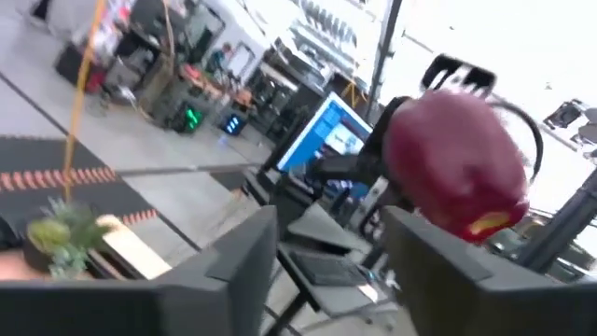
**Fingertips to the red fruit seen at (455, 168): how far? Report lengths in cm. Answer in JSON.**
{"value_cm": 8.1}

